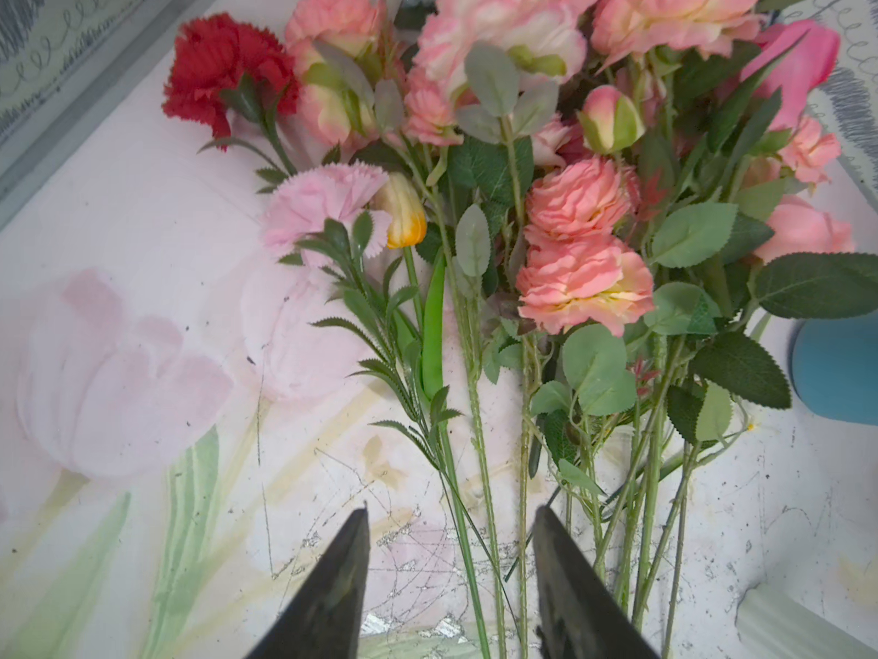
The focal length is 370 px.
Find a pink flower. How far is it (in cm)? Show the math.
Pixel: (585, 278)
Edge pixels: (517, 285), (652, 285)
Apparent span = 652 - 517 = 135 px
Actual span ≈ 7.1 cm
Distance = focal length × actual span / apparent span = 370 × 7.1 / 135 = 19.5 cm
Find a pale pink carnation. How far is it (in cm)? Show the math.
Pixel: (636, 26)
Edge pixels: (592, 32), (758, 32)
Apparent span = 758 - 592 = 166 px
Actual span ≈ 7.8 cm
Distance = focal length × actual span / apparent span = 370 × 7.8 / 166 = 17.4 cm
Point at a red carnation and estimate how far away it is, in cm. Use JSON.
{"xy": [223, 49], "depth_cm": 17.4}
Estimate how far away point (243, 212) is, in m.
0.23
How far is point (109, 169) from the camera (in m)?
0.21
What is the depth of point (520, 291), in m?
0.22
